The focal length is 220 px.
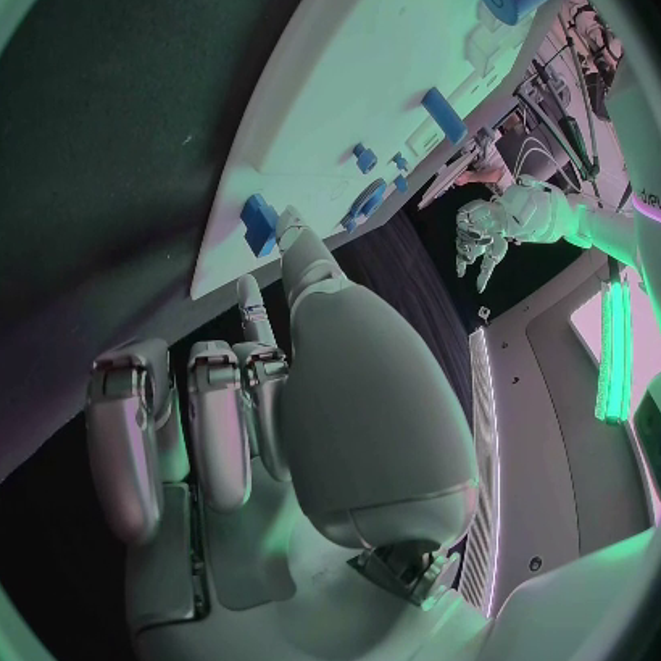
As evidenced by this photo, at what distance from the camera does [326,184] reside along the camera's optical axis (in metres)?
0.172

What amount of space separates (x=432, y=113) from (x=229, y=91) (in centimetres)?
14.5

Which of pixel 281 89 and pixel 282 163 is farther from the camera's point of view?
pixel 282 163

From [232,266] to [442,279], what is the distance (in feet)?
9.872

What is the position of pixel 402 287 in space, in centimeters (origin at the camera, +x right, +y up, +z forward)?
(50.2, 23.5, 146.1)

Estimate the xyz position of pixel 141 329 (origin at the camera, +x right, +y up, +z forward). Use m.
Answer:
(-0.154, -0.001, 0.135)

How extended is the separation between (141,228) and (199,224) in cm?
3.9

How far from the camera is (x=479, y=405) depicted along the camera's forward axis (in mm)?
1701

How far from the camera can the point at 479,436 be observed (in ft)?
4.779

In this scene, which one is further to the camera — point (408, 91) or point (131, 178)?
point (408, 91)

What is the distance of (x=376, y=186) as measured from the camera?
10.25 inches

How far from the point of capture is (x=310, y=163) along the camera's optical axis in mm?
114

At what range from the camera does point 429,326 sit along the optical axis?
160.3 centimetres

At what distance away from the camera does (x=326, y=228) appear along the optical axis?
0.285 metres

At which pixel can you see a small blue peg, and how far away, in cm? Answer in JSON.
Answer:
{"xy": [257, 223], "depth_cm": 11.6}

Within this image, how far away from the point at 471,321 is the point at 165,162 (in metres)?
3.256

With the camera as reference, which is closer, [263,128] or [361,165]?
[263,128]

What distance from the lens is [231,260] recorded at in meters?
0.164
